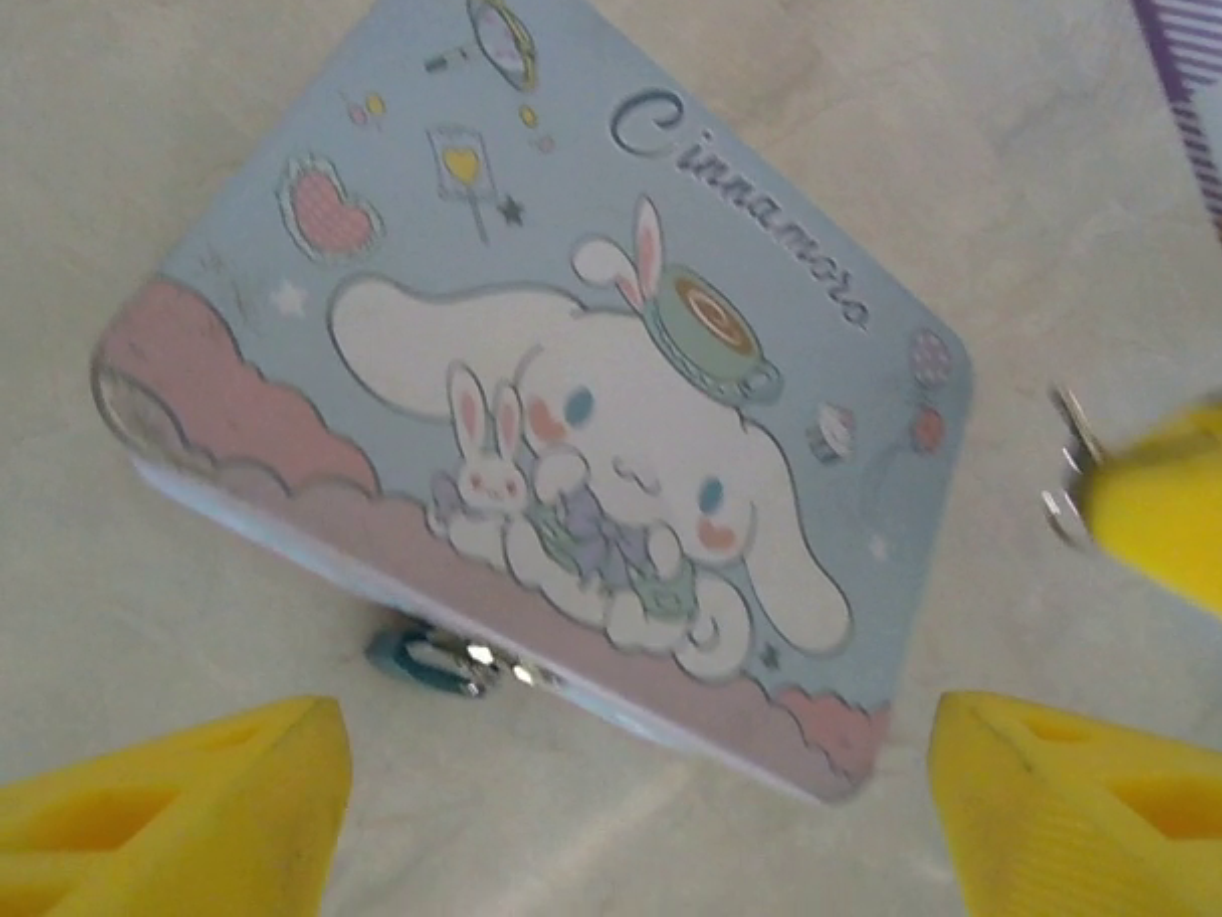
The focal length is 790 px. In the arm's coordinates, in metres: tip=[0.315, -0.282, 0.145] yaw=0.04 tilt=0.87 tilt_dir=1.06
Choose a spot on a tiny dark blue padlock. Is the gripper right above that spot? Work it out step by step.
Tiny dark blue padlock: at (445, 656)
Spot straight below the gripper: (373, 687)
Gap right in the picture ≈ 0.005 m
Gap up in the picture ≈ 0.009 m
Picture right, in the arm's axes = (cos(yaw), sin(yaw)) = (cos(0.04), sin(0.04)) = (0.999, 0.040)
Picture up, in the arm's axes = (-sin(yaw), cos(yaw)) = (-0.040, 0.999)
Move = gap right × picture right + gap up × picture up = 0.005 × (0.999, 0.040) + 0.009 × (-0.040, 0.999) = (0.005, 0.009) m
New position = tip + move = (0.315, -0.282) + (0.005, 0.009) = (0.320, -0.273) m
Length of the move = √(0.005² + 0.009²) = 0.010 m
Lined up (within 0.02 m)? 0.010 < 0.02, so yes
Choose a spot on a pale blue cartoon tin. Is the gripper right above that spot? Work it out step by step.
Pale blue cartoon tin: at (543, 354)
Spot straight below the gripper: (373, 687)
Gap right in the picture ≈ 0.009 m
Gap up in the picture ≈ 0.065 m
Picture right, in the arm's axes = (cos(yaw), sin(yaw)) = (cos(0.04), sin(0.04)) = (0.999, 0.040)
Picture up, in the arm's axes = (-sin(yaw), cos(yaw)) = (-0.040, 0.999)
Move = gap right × picture right + gap up × picture up = 0.009 × (0.999, 0.040) + 0.065 × (-0.040, 0.999) = (0.006, 0.065) m
New position = tip + move = (0.315, -0.282) + (0.006, 0.065) = (0.321, -0.217) m
Length of the move = √(0.006² + 0.065²) = 0.065 m
Lined up (within 0.02 m)? 0.065 ≥ 0.02, so no
